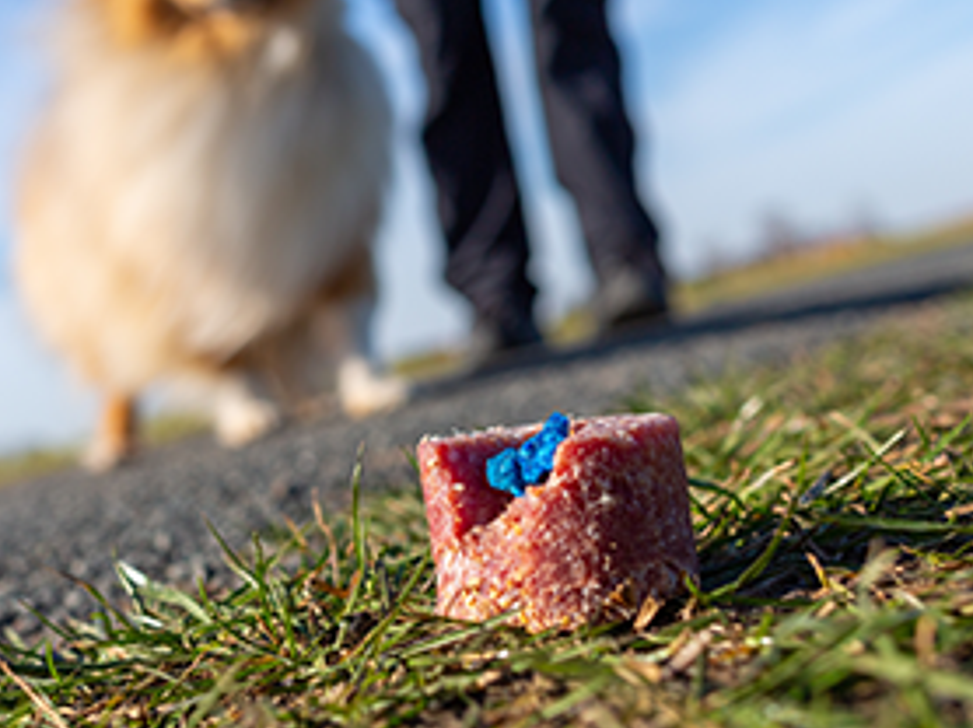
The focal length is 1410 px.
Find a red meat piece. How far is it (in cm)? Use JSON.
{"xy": [561, 526], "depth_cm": 13.3}
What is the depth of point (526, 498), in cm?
13.4
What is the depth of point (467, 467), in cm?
13.7
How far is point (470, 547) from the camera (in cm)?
13.5
